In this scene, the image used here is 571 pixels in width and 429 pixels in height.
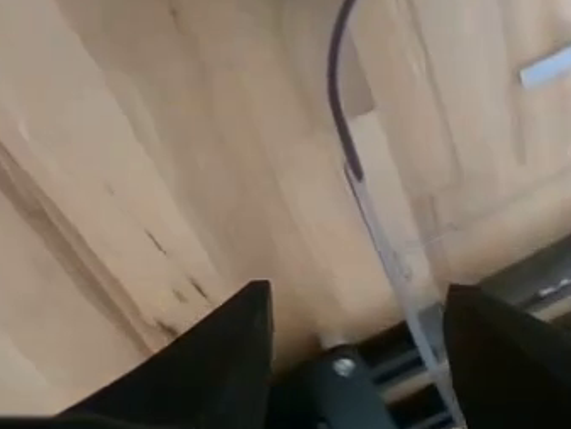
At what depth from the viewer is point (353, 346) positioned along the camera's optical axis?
293 mm

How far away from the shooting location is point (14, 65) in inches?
7.94

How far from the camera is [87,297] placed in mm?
246

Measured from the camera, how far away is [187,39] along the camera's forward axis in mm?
211

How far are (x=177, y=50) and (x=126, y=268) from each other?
0.097m

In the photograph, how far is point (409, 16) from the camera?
0.227 meters

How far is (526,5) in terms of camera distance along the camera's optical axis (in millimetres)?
238

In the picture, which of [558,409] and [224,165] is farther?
[224,165]

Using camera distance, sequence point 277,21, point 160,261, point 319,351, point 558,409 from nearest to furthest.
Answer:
point 558,409 → point 277,21 → point 160,261 → point 319,351

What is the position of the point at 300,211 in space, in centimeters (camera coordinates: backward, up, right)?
(-25.4, 0.2, 0.7)

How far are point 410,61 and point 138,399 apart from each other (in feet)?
0.680

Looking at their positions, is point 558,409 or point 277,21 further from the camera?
point 277,21

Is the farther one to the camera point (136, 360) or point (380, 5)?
point (136, 360)

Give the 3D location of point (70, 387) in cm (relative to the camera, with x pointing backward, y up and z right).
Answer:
(-26.2, -8.1, -10.0)

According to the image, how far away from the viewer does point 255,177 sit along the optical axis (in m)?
0.241

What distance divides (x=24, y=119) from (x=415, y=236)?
18.3cm

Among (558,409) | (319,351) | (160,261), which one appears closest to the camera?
(558,409)

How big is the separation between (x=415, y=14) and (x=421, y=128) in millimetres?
50

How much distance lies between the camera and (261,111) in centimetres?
23.0

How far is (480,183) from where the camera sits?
0.890 feet

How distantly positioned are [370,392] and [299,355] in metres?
0.041

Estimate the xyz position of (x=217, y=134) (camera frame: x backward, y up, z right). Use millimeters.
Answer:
(-230, 33, -28)

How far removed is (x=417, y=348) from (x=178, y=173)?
0.164 metres
